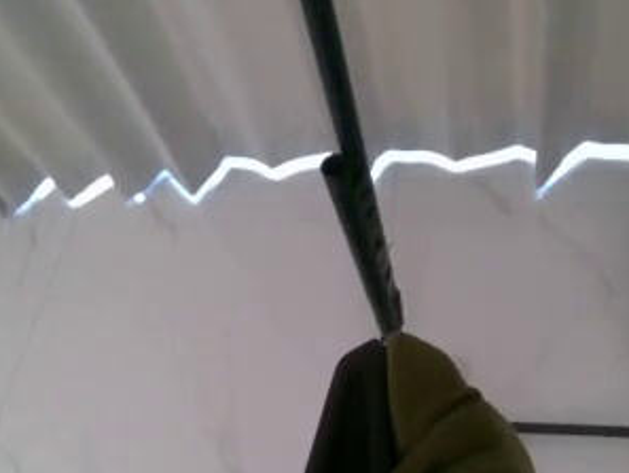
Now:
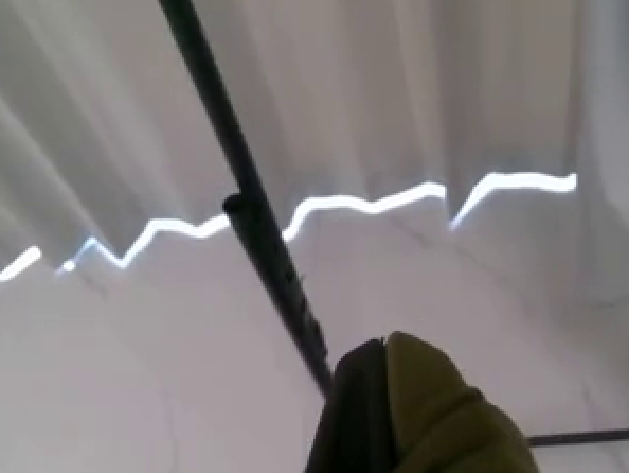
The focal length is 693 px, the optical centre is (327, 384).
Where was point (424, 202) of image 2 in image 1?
[511, 166]
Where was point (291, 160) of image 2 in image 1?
[377, 108]
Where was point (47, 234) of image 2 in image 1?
[122, 163]
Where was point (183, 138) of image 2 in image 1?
[268, 77]
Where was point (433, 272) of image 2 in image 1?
[512, 241]
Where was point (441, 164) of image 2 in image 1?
[536, 128]
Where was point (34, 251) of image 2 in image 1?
[107, 179]
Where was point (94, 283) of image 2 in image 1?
[163, 217]
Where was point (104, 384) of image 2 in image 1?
[166, 323]
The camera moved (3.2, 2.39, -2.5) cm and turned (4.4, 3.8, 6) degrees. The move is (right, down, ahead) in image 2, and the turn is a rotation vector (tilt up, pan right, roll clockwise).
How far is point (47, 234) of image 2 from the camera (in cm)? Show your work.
Same point in image 1: (122, 163)
Lens distortion: small
With the camera's turn undone = (122, 163) rotated by (-4.4, -3.8, -6) degrees = (56, 241)
Disparity in x = 56 - 47 = 9 px, too small to triangulate
Depth by eye ≈ 159.9 cm
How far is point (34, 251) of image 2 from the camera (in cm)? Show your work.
Same point in image 1: (107, 179)
Lens distortion: small
With the camera's turn undone = (107, 179) rotated by (-4.4, -3.8, -6) degrees = (42, 258)
Disparity in x = 42 - 34 = 8 px, too small to triangulate
Depth by eye ≈ 167.3 cm
